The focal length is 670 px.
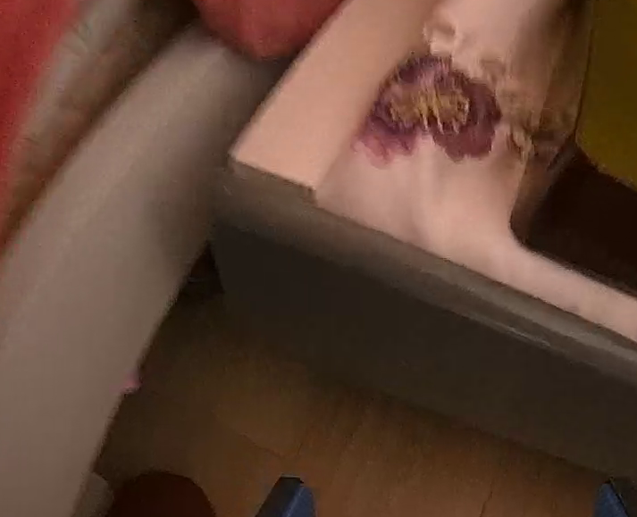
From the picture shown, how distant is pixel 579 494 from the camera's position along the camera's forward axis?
15.38 inches

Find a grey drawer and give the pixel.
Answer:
(465, 340)

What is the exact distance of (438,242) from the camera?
20.4 centimetres

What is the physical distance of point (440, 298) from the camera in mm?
212

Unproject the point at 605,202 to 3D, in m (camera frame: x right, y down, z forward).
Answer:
(0.082, -0.018, 0.164)

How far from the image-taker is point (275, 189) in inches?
8.69

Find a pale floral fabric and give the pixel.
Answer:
(455, 117)

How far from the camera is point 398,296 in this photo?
0.23 m

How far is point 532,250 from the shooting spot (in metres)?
0.20

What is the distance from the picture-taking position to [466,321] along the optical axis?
21.9 cm

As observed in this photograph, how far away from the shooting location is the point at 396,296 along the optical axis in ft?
0.74

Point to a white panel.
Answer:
(36, 340)

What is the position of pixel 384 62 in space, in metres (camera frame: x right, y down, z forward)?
(0.025, -0.082, 0.249)
